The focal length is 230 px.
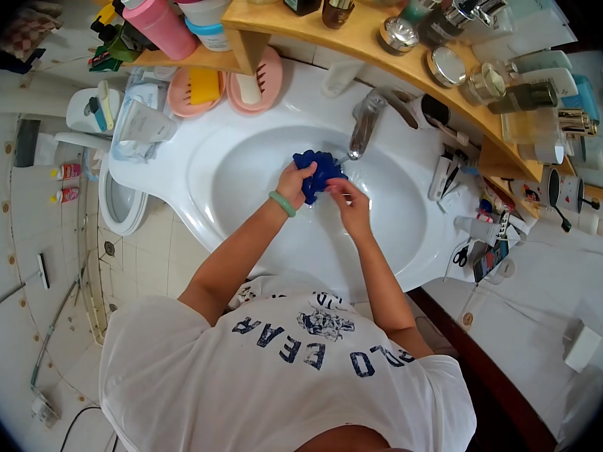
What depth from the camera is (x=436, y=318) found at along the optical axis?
2.464 feet

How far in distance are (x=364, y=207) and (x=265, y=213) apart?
191mm

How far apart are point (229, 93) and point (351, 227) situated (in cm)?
37.3

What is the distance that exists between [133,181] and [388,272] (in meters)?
0.629

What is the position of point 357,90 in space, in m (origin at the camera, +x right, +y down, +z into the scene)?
(0.127, -0.304, 0.446)

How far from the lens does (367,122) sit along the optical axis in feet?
1.336

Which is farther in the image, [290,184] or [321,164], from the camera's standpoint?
[321,164]

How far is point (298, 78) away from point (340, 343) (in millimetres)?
502

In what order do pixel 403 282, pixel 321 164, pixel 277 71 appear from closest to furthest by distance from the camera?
pixel 277 71 → pixel 321 164 → pixel 403 282

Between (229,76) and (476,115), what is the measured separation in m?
0.451

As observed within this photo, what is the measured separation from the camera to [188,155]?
18.10 inches

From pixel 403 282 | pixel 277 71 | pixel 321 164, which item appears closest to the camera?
pixel 277 71

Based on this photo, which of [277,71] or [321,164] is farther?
[321,164]

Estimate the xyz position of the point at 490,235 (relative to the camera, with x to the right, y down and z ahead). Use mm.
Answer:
(443, 23, 406)

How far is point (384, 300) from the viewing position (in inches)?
15.61

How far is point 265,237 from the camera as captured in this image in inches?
16.32

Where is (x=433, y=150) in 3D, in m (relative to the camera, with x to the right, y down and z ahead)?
(0.330, -0.187, 0.484)

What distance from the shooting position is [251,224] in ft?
1.347

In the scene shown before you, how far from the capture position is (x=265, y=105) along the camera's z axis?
0.421m

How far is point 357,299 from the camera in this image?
58.8 centimetres

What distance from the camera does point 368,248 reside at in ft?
1.405

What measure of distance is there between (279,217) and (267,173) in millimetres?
196

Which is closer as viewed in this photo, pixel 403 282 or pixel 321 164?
pixel 321 164
